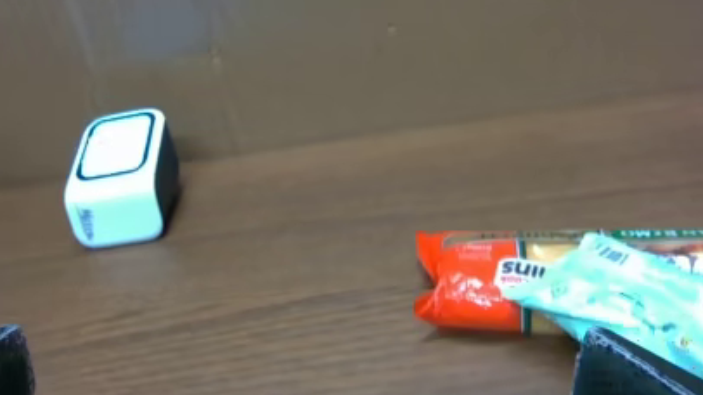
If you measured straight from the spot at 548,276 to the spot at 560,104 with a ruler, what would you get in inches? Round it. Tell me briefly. ~13 in
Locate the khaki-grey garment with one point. I don't see a khaki-grey garment.
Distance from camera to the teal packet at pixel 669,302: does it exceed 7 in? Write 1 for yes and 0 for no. 1
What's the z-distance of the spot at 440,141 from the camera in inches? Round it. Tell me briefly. That's 23 in.
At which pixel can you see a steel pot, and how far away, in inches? No steel pot in view, so I can't say.
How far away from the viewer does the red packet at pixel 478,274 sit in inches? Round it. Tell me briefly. 14 in or so.
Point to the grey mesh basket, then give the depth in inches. I can't find the grey mesh basket in this picture.
